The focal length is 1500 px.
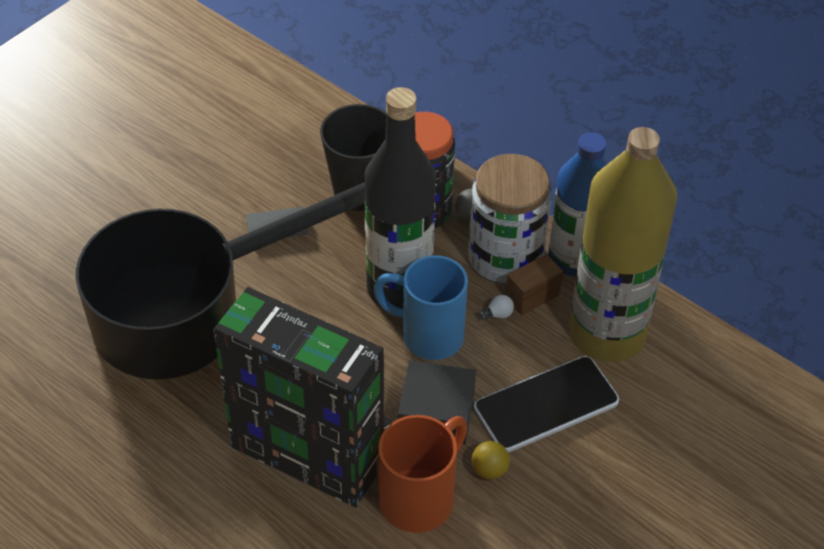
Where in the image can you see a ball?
(490,460)

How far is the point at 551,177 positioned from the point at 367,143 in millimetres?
938

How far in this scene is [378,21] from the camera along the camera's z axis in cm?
295.4

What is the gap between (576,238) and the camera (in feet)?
5.56

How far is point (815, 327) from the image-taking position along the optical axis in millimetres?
2488

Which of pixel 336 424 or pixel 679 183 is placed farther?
pixel 679 183

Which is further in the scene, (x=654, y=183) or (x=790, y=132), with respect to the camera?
(x=790, y=132)

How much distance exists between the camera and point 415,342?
1.66 meters

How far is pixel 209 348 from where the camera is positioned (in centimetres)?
164.2

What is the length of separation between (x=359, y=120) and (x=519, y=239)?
10.23 inches

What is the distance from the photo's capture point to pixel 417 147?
5.096 ft

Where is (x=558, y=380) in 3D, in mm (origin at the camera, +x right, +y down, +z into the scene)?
(161, 116, 1643)

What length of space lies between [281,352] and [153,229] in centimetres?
35.6

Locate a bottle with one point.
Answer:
(622, 251)

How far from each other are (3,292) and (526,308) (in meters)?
0.60

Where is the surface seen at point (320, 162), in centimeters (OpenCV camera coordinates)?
(-11.3, -13.9, 185.7)

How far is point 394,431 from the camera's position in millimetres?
1504

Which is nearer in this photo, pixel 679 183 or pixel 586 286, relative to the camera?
pixel 586 286

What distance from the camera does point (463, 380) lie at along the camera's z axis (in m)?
1.60
